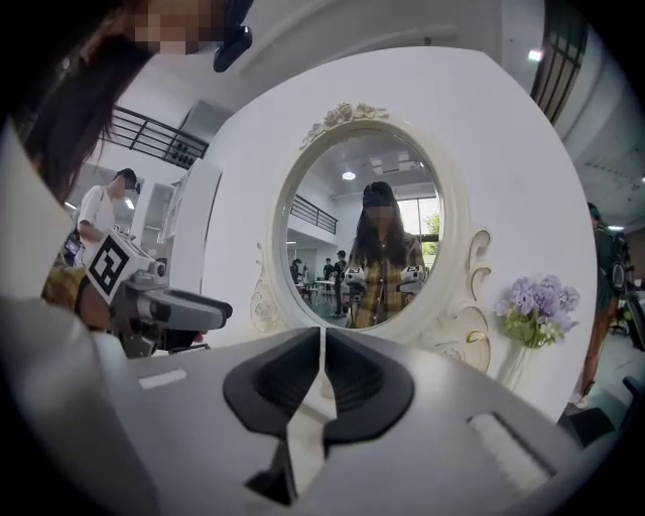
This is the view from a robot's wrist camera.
What depth would a depth sensor at the camera report for pixel (357, 317)? Answer: Looks like 13.2 inches.
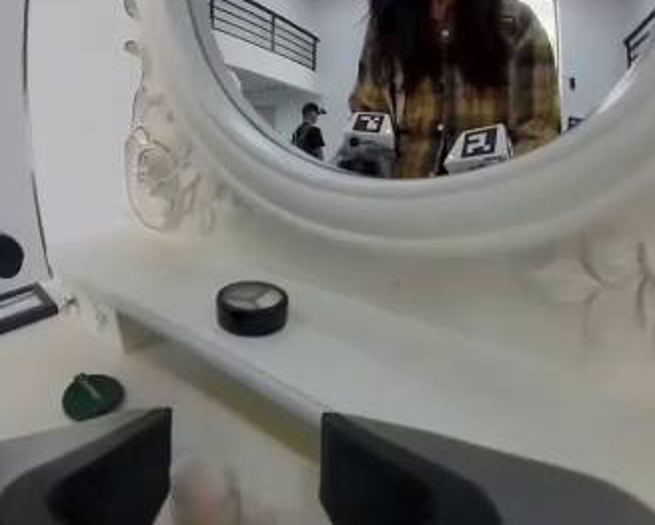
What depth would a depth sensor at the camera report for pixel (341, 455)? Answer: Looks like 3.2 inches.
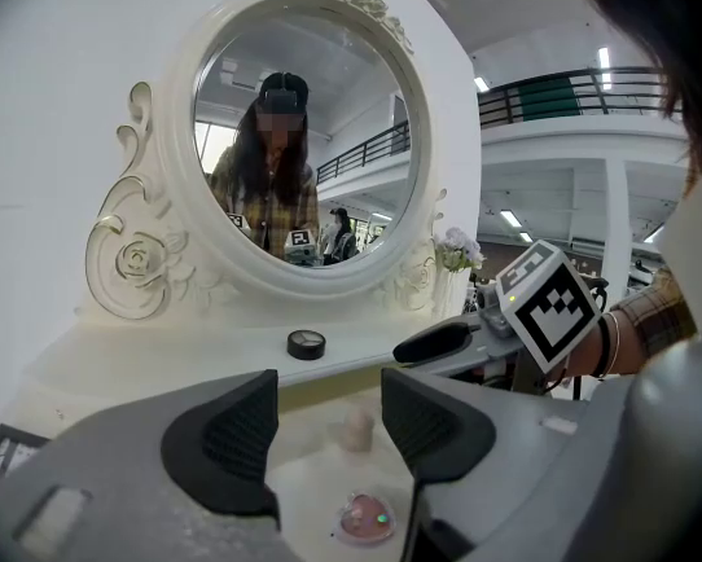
What depth would a depth sensor at the camera report for pixel (198, 167)? Answer: Looks like 6.9 inches.
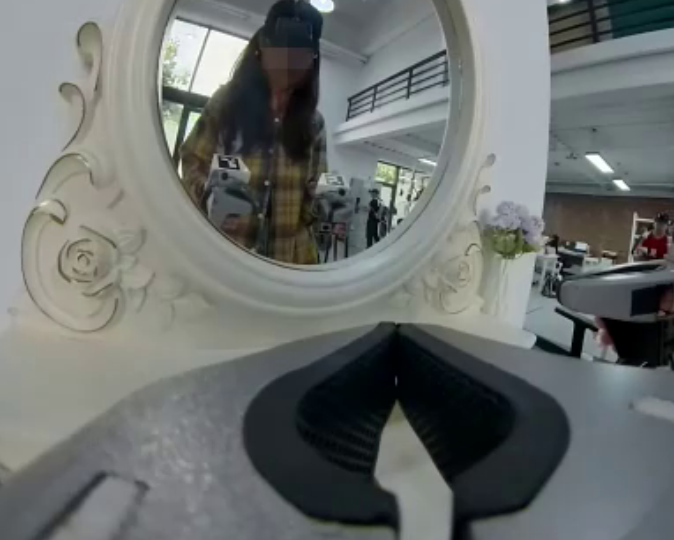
What depth would a depth sensor at the camera report for pixel (256, 283)? Answer: Looks like 11.9 inches.
